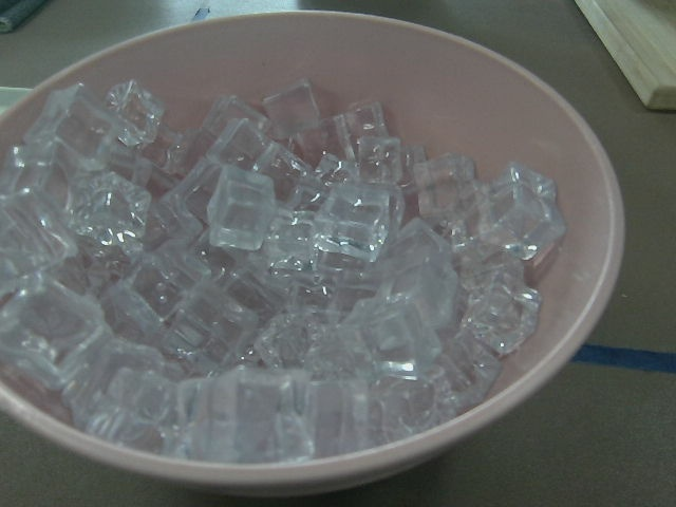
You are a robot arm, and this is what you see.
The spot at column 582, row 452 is 0.0 cm above the work surface.
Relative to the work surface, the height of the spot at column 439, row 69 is 8.4 cm.
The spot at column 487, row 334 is 5.5 cm above the work surface.
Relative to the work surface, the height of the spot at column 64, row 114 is 9.3 cm.
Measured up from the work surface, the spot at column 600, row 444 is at 0.0 cm.
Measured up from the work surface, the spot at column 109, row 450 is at 9.6 cm.
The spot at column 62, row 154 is 8.7 cm above the work surface.
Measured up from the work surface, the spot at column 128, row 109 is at 8.2 cm.
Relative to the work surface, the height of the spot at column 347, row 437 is 7.5 cm.
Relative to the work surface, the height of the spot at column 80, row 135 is 8.6 cm.
